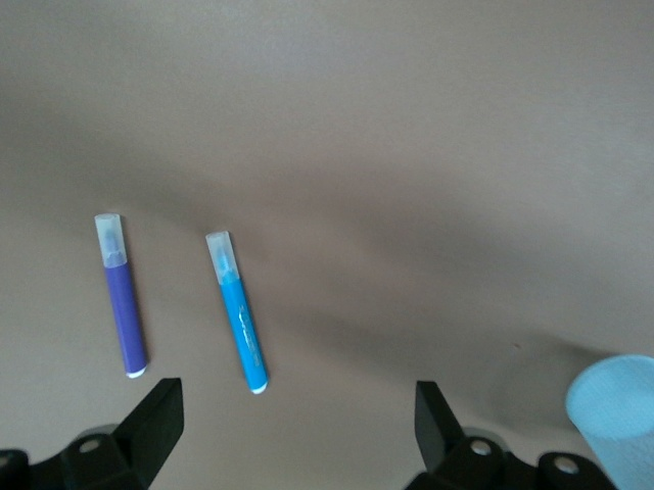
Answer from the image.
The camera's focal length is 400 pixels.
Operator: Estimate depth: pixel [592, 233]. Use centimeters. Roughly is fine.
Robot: 26 cm
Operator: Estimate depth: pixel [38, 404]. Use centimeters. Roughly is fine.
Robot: 34 cm
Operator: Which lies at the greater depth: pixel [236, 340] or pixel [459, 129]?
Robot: pixel [236, 340]
